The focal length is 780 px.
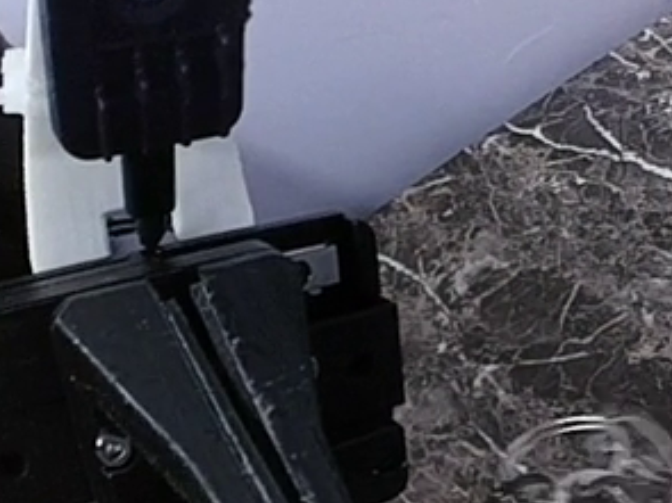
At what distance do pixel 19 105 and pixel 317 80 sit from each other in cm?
50.5

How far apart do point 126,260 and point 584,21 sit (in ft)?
2.107

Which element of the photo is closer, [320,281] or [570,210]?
[320,281]

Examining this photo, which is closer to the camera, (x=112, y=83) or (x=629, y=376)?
(x=112, y=83)

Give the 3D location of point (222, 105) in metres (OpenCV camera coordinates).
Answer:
(-0.021, -0.026, 0.138)

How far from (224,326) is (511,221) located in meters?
0.437

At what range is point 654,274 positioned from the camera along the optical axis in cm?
43.7

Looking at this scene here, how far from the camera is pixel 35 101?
0.481 ft

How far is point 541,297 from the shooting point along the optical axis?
473 millimetres

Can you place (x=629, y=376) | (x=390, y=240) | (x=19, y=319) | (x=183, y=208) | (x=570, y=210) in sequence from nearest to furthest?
(x=19, y=319)
(x=183, y=208)
(x=629, y=376)
(x=570, y=210)
(x=390, y=240)

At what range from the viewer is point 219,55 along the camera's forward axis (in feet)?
0.440

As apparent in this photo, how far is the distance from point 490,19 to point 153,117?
0.586 m

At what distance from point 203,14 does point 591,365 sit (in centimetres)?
34.6

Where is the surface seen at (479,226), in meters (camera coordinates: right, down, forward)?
(0.104, -0.018, 0.560)

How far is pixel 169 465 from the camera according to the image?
0.370 feet

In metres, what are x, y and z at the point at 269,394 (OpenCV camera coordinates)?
(-0.010, 0.022, 0.120)

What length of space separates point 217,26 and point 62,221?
0.058 m

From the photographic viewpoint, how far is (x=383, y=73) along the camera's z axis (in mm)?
656

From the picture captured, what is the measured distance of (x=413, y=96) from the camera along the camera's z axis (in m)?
0.673

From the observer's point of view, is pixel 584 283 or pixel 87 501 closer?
pixel 87 501

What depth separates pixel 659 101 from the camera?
0.560 metres

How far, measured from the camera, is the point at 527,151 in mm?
599

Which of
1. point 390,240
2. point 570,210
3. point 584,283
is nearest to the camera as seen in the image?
point 584,283
